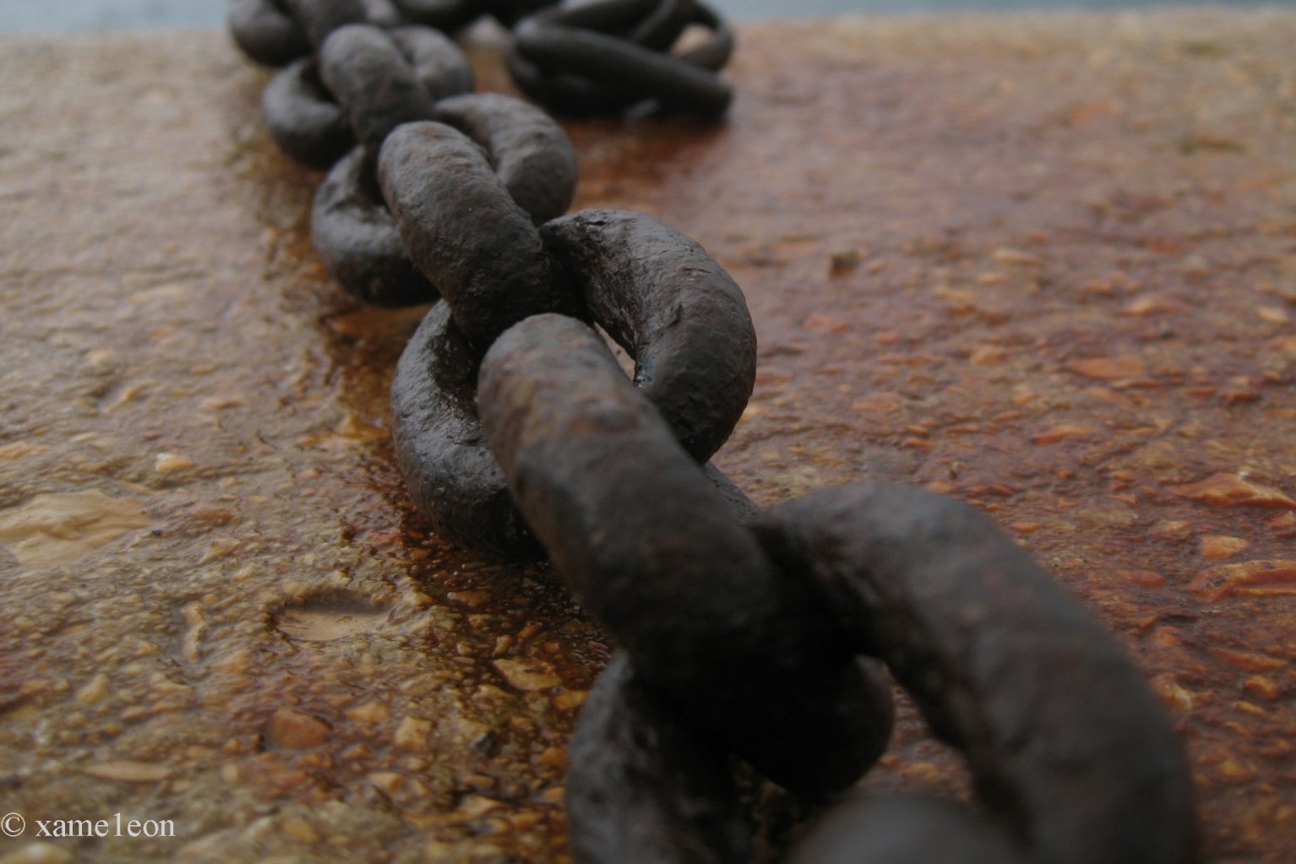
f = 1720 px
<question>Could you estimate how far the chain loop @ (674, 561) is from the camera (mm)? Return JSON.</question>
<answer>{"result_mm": 178}</answer>
